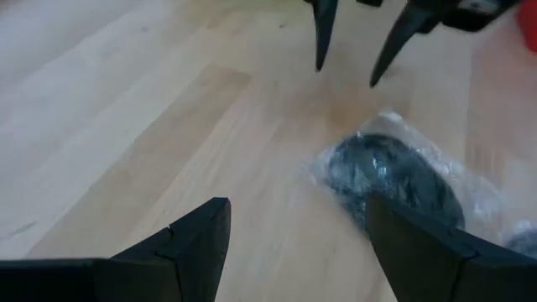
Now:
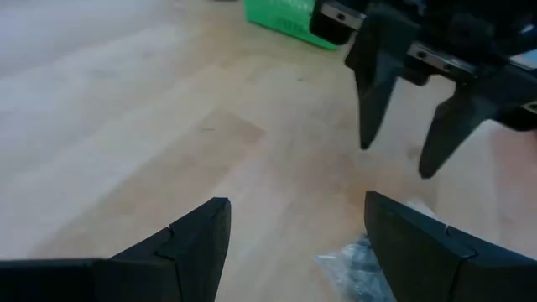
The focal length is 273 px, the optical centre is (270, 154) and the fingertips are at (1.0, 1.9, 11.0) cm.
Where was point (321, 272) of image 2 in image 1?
[304, 174]
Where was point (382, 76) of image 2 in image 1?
[324, 4]
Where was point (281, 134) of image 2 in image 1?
[266, 76]
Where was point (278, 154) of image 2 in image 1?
[264, 94]
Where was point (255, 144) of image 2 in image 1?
[244, 89]
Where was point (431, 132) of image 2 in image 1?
[385, 46]
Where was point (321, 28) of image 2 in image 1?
out of view
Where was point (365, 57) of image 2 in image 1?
out of view
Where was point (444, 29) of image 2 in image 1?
out of view
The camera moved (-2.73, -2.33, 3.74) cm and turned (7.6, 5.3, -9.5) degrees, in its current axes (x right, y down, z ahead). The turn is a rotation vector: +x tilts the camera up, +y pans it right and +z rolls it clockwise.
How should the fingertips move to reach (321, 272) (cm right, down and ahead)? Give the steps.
Same point in image 1: (304, 174)
Lens distortion: small
With the camera's turn undone = (304, 174) rotated by (-7.6, -5.3, 9.5) degrees = (272, 214)
Disparity in y = 214 - 272 = -58 px
Pixels from centre = 214 - 154 = 60 px
Depth = (focal length × move down - pixels from centre × move ahead) / disparity = (273 × (-2.33) - 60 × 3.74) / (-58) = (-636.09 - 224.4) / (-58) = -860.49 / (-58) = 14.8 cm
Right of the camera = (x - centre x) × depth / focal length = (321 - 270) × 14.8 / 273 = 2.8 cm
Down from the camera = (y - centre y) × depth / focal length = (272 - 154) × 14.8 / 273 = 6.4 cm
Offset = (right, down, depth) - fingertips = (2.8, 6.4, 14.8) - (1.0, 1.9, 11.0) = (1.8, 4.5, 3.8) cm
If I closed now, would that point be between the fingertips? no
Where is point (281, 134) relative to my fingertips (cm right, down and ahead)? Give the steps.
Same point in image 1: (266, 76)
Lens distortion: small
With the camera's turn undone = (266, 76) rotated by (-7.6, -5.3, 9.5) degrees = (251, 112)
Disparity in x = 251 - 281 = -30 px
Pixels from centre = 251 - 270 = -19 px
Depth = (focal length × move right - pixels from centre × move ahead) / disparity = (273 × (-2.73) - (-19) × 3.74) / (-30) = (-745.29 - (-71.06)) / (-30) = -674.23 / (-30) = 22.5 cm
Right of the camera = (x - centre x) × depth / focal length = (281 - 270) × 22.5 / 273 = 0.9 cm
Down from the camera = (y - centre y) × depth / focal length = (134 - 154) × 22.5 / 273 = -1.6 cm
Offset = (right, down, depth) - fingertips = (0.9, -1.6, 22.5) - (1.0, 1.9, 11.0) = (-0.1, -3.5, 11.5) cm
If I closed now, would that point be between the fingertips? no
